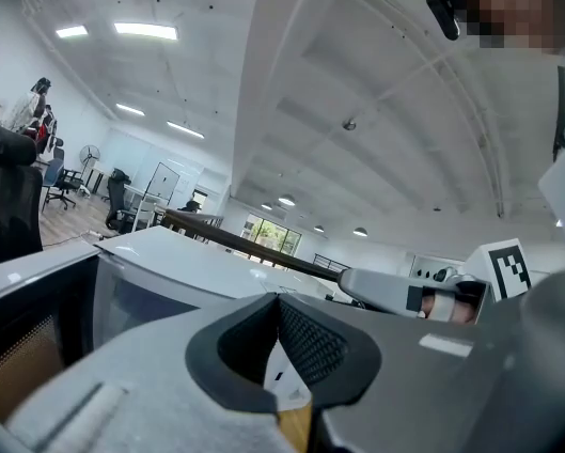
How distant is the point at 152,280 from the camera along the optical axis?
6.68 inches

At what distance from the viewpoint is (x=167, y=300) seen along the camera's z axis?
0.183 metres

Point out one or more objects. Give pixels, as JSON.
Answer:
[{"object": "microwave", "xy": [191, 266]}]

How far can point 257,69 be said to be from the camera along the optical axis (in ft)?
2.925

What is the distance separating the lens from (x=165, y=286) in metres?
0.178

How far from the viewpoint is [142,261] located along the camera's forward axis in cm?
17.4

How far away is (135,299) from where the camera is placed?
164 millimetres

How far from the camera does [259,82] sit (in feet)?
3.382

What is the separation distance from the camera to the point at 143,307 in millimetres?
171
